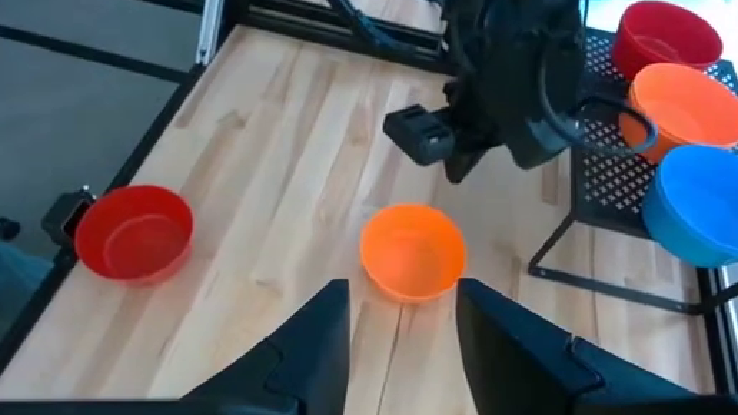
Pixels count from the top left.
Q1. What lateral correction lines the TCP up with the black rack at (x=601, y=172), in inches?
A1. About 9.1 inches to the right, I think.

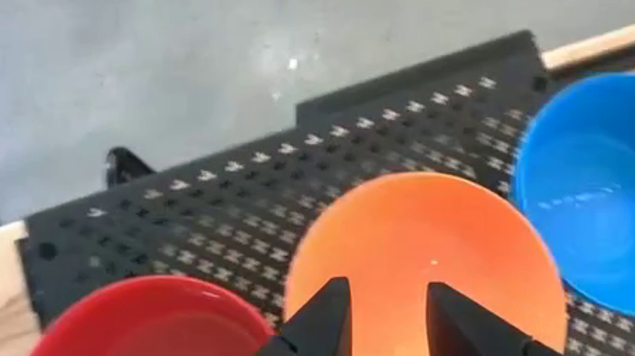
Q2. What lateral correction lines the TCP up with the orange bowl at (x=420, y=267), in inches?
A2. About 0.8 inches to the right, I think.

